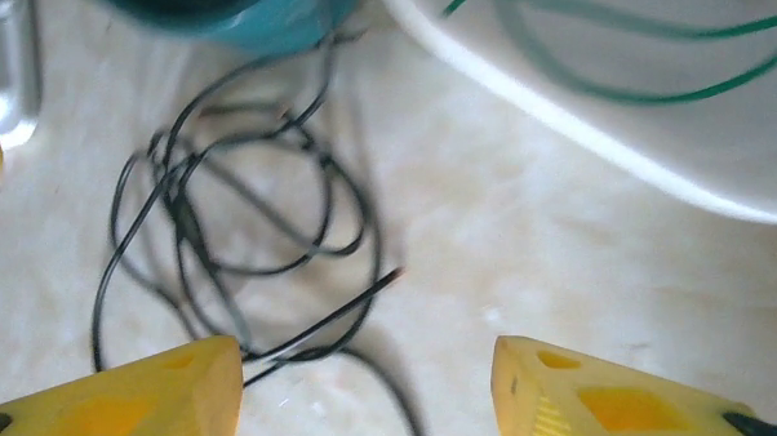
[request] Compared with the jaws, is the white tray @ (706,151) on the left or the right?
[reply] right
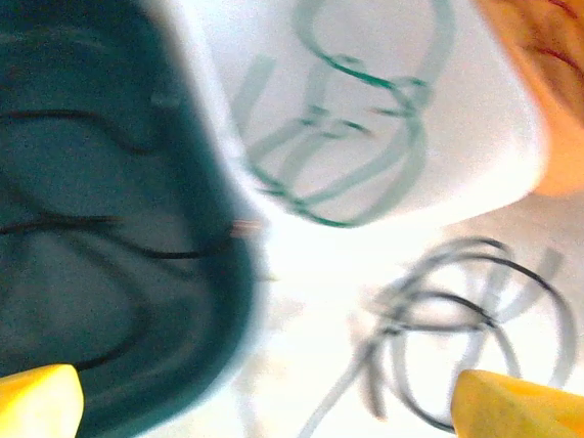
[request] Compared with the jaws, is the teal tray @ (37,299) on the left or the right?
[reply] left
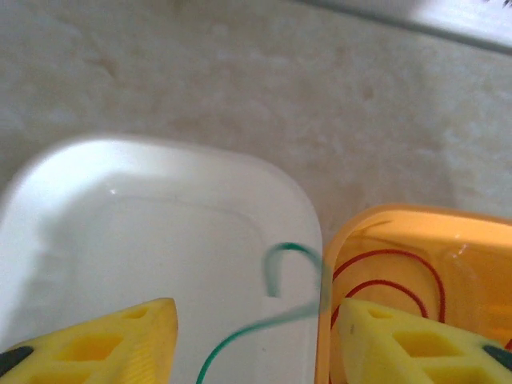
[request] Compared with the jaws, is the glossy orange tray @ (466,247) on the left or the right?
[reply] right
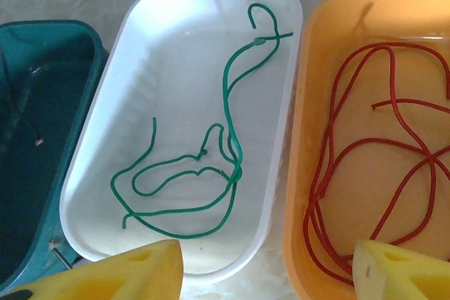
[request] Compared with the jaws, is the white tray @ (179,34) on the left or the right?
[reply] left
